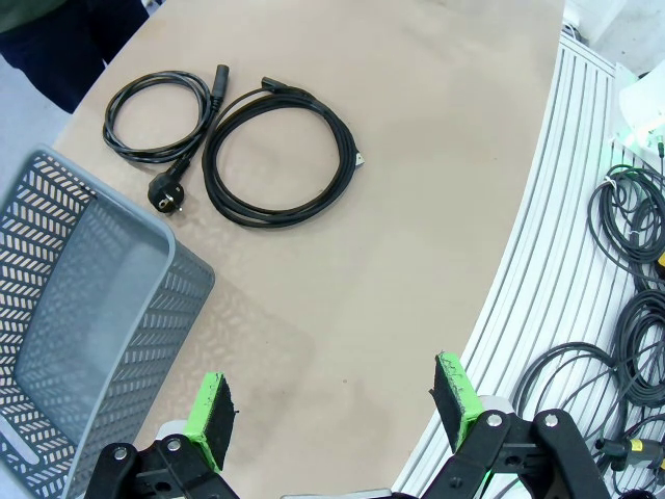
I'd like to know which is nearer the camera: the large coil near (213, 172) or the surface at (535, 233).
large coil near (213, 172)
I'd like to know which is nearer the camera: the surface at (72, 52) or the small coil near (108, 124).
small coil near (108, 124)
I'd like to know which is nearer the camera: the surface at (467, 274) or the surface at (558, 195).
surface at (467, 274)
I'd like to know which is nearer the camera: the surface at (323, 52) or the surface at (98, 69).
surface at (323, 52)
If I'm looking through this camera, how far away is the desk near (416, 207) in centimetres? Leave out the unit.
39.2
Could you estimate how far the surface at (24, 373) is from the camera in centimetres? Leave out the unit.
34.8
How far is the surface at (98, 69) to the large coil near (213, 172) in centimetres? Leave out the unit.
64.9
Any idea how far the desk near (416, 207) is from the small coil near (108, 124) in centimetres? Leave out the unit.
39.6
